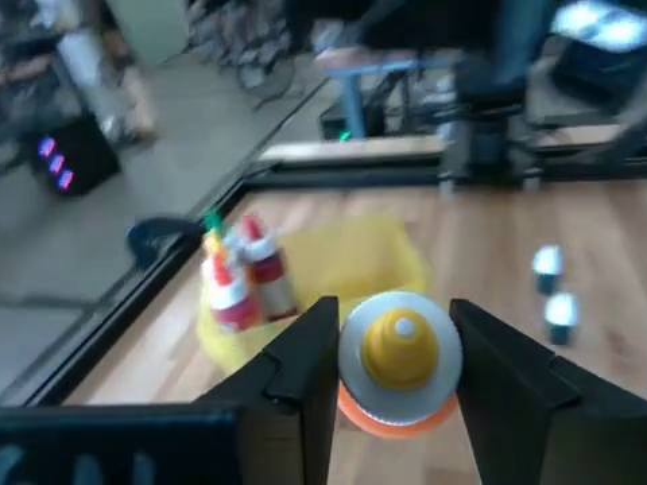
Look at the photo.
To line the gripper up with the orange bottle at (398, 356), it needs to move 0.003 m to the left.
